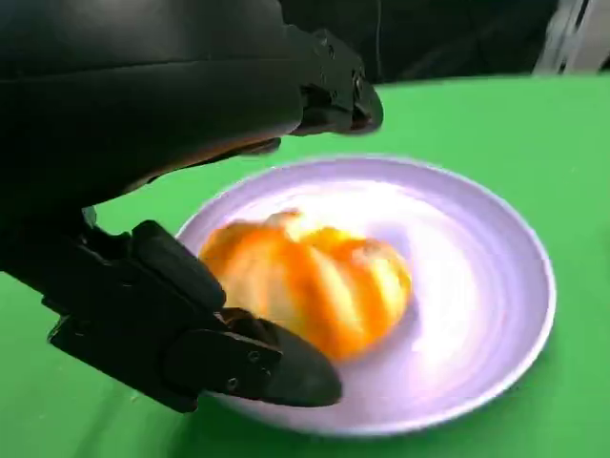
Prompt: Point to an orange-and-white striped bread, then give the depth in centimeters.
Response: (x=315, y=287), 16.7 cm

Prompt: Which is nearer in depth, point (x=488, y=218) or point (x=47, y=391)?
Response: Between point (x=488, y=218) and point (x=47, y=391), the one closer to the camera is point (x=47, y=391).

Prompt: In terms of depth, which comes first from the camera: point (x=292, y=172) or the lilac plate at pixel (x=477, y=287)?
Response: Looking at point (x=292, y=172) and the lilac plate at pixel (x=477, y=287), what sits nearer the lens is the lilac plate at pixel (x=477, y=287).

